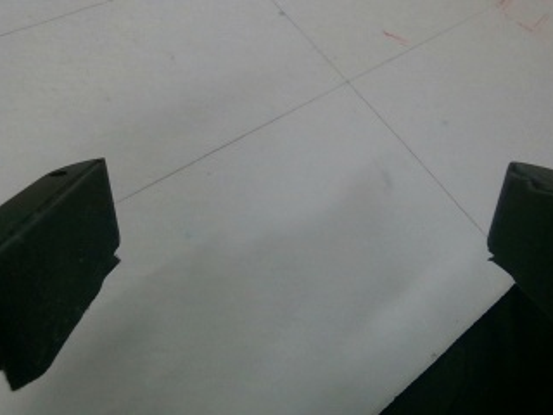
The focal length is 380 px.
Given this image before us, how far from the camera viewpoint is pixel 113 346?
116 millimetres

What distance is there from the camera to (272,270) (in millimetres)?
133

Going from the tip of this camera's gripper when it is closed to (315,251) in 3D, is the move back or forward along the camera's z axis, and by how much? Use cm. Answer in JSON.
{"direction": "forward", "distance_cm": 3.0}

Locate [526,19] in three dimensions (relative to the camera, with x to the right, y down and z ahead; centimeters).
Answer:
(14.1, -10.6, 20.8)

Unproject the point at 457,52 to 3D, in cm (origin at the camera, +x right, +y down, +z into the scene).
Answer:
(9.2, -7.9, 19.0)

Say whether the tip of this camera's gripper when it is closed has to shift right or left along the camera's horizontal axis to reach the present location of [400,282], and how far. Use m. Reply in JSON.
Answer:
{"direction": "right", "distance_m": 0.040}

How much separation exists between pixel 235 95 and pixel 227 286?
0.268ft

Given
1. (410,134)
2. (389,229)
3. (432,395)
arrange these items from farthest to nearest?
1. (410,134)
2. (389,229)
3. (432,395)

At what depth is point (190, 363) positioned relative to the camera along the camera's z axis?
0.12 meters

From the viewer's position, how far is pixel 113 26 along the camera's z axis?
0.17 m

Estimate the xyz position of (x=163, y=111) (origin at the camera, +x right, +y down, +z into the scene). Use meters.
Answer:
(-0.046, -0.039, 0.153)

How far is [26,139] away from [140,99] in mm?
44

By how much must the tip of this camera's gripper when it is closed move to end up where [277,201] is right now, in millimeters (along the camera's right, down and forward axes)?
(-5, 2, 36)

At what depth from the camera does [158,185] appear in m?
0.14

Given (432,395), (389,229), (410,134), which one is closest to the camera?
(432,395)

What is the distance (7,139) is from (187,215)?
73 millimetres

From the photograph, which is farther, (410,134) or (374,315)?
(410,134)

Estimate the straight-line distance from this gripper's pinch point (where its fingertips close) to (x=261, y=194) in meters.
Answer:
0.04

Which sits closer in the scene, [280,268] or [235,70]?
[280,268]

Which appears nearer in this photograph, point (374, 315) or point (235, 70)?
point (374, 315)

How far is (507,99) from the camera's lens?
0.18 m

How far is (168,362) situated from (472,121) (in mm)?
163

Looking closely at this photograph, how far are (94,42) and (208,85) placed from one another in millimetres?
53

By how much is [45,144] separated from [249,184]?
78 millimetres

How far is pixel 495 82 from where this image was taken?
0.608 ft

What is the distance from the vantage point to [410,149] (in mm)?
162

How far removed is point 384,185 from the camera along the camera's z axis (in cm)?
15.3
